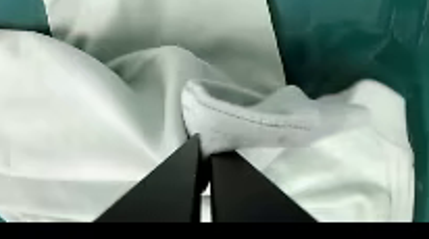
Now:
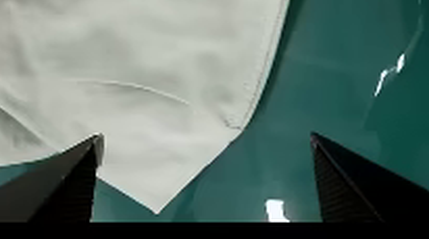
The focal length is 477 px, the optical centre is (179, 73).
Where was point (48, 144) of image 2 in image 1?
out of view
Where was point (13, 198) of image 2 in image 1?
on the gripper
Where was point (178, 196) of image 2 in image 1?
out of view
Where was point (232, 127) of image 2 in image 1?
out of view
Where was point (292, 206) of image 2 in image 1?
out of view
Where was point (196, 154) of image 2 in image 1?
out of view
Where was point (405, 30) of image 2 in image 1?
out of view
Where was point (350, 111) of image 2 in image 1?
out of view
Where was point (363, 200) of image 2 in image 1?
on the gripper
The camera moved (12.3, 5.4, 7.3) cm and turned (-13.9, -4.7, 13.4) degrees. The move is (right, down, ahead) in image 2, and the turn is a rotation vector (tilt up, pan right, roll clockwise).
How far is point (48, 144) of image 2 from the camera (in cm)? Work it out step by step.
In image 1: out of view, so can't triangulate
Depth by eye ~ 34.5 cm
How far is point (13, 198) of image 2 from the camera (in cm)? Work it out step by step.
In image 1: it moves with the camera, so can't triangulate
Depth by eye ~ 11.7 cm
